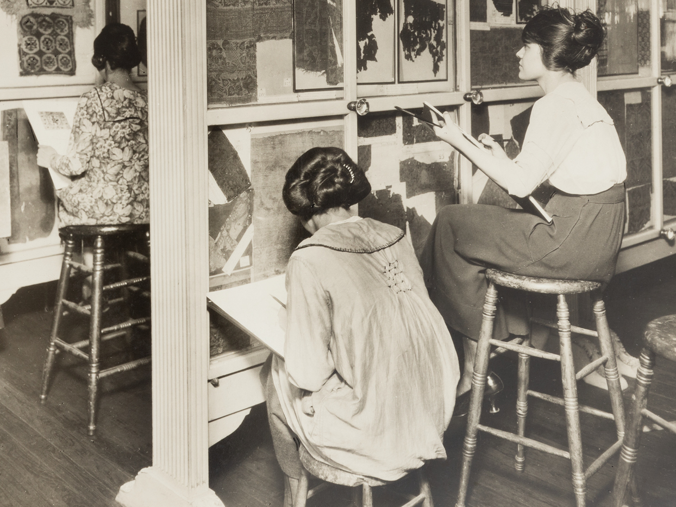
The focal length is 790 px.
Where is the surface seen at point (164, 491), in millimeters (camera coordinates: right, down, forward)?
(-535, 736, 2412)

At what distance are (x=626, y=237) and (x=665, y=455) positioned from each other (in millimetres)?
711

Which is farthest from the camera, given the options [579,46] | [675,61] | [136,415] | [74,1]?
[74,1]

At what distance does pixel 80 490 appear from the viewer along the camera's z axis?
105 inches

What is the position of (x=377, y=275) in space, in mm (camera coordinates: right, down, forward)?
(102, 56, 2031)

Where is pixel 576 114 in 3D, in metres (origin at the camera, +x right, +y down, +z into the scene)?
(0.60, -0.35, 2.03)

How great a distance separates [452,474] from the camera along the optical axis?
2.56 m

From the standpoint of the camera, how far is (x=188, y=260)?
7.20 ft

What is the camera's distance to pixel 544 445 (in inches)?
86.1

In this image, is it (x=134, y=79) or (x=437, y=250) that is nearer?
(x=437, y=250)

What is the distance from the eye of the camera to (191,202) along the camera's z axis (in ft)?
7.10

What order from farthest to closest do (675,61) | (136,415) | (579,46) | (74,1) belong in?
(74,1) > (136,415) > (675,61) > (579,46)

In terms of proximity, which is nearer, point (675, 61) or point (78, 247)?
point (675, 61)

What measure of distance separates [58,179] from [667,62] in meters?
2.45

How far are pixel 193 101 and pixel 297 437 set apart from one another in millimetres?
948

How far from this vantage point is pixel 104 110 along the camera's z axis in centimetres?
329

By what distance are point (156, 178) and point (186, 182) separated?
0.15 metres

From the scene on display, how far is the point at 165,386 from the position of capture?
237 cm

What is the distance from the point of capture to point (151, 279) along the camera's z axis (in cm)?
226

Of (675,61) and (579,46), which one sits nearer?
(579,46)

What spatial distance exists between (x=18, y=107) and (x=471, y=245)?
2912 millimetres

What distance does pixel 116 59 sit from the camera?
338 cm

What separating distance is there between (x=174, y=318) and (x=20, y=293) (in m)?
2.75
